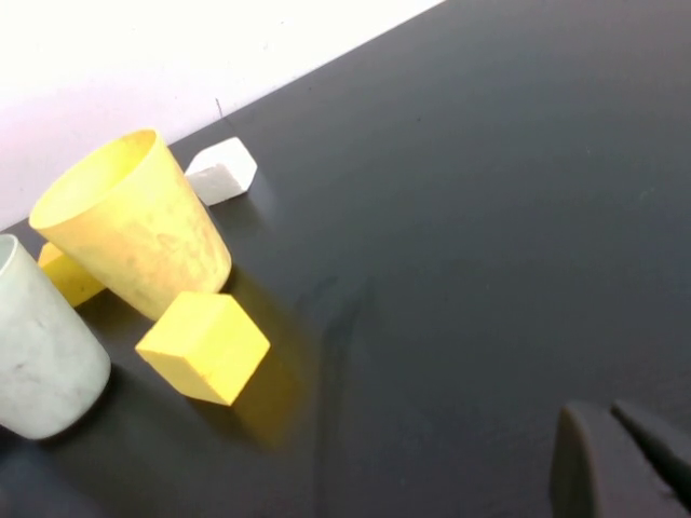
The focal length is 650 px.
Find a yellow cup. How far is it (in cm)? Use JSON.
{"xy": [123, 213], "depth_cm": 29.5}
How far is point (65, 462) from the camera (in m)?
0.297
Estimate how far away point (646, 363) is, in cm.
19.9
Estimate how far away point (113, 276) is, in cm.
31.7
